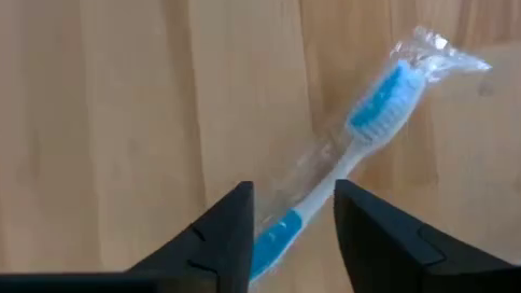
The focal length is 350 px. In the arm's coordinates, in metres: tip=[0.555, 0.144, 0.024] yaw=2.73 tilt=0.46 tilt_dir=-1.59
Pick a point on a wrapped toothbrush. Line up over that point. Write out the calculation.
Wrapped toothbrush: pixel (356, 158)
Going straight down, the gripper lands at: (305, 192)
Gap right in the image: about 0.019 m
Gap up in the image: about 0.012 m
Image right, in the arm's axes = (cos(yaw), sin(yaw)) = (cos(2.73), sin(2.73)) = (-0.916, 0.400)
Image up, in the arm's axes = (-sin(yaw), cos(yaw)) = (-0.400, -0.916)
Move = gap right * image right + gap up * image up = 0.019 * (-0.916, 0.400) + 0.012 * (-0.400, -0.916) = (-0.022, -0.003) m
Target = tip + move = (0.555, 0.144) + (-0.022, -0.003) = (0.533, 0.141) m
Distance to move = sqrt((-0.022)^2 + (-0.003)^2) = 0.022 m
Lined up to begin with (within 0.02 m)? 0.022 >= 0.02, so no
